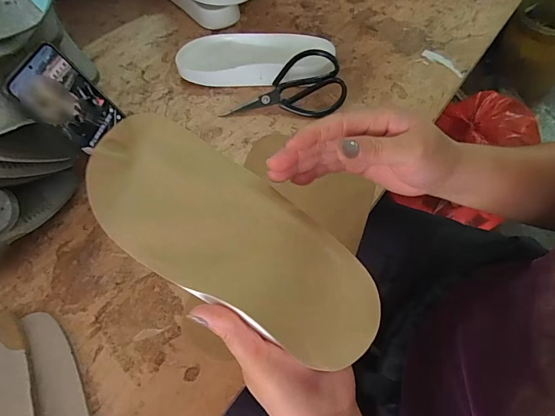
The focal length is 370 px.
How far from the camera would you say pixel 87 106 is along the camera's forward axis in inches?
16.35

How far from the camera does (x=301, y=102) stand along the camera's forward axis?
0.518 meters

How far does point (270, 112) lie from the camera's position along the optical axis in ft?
1.674

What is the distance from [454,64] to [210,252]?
1.587 ft

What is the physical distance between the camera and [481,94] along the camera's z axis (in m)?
1.157

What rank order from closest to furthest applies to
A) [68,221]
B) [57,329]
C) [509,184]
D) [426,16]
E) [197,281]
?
[197,281], [509,184], [57,329], [68,221], [426,16]

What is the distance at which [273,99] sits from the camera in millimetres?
506

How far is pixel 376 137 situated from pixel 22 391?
379 mm

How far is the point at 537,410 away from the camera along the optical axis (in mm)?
188

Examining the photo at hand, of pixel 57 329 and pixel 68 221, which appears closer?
pixel 57 329

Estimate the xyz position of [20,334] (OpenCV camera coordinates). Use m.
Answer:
(-0.255, 0.126, 0.364)

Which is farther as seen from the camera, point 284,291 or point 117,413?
point 117,413

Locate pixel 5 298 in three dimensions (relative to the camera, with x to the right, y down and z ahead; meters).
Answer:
(-0.294, 0.098, 0.396)

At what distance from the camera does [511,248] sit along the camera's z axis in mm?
486

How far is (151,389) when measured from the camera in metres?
0.339

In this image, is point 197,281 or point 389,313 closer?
point 197,281

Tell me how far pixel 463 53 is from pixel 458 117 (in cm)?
58.8

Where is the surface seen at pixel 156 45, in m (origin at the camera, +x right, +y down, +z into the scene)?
(-0.204, -0.273, 0.614)

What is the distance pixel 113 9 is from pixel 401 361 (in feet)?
2.450

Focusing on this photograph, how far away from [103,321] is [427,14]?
2.135ft

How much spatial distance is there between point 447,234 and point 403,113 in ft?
1.027

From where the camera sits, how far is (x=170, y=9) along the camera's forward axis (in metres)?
0.666

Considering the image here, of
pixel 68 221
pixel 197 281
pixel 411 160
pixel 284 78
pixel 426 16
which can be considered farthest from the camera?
pixel 426 16
